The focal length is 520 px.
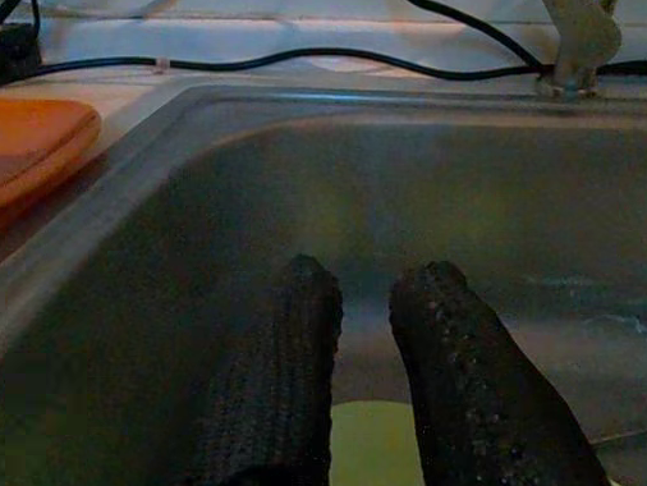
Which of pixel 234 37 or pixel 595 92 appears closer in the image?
pixel 595 92

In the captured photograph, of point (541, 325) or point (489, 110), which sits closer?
point (489, 110)

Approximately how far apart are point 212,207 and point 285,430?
0.725 feet

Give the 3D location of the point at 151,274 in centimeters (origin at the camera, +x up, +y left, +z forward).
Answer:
(-1.3, 7.4, 21.9)

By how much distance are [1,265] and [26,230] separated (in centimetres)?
2.4

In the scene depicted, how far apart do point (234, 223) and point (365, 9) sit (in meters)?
0.202

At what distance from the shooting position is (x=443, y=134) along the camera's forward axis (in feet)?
1.058

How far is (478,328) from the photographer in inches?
2.86

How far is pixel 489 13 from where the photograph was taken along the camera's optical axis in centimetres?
36.4

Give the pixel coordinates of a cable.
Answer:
(449,10)

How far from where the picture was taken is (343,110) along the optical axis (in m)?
0.326

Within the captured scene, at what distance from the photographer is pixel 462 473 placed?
6.1 cm

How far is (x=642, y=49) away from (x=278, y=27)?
0.274 meters

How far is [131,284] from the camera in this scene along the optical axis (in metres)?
0.204

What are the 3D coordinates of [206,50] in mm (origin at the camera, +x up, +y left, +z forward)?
(150, 91, 396)

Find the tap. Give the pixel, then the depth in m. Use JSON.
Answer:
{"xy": [578, 14], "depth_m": 0.290}

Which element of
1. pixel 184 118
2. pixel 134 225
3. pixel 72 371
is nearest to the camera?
pixel 72 371

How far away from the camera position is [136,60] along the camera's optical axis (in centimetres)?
38.7

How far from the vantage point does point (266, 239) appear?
0.306m
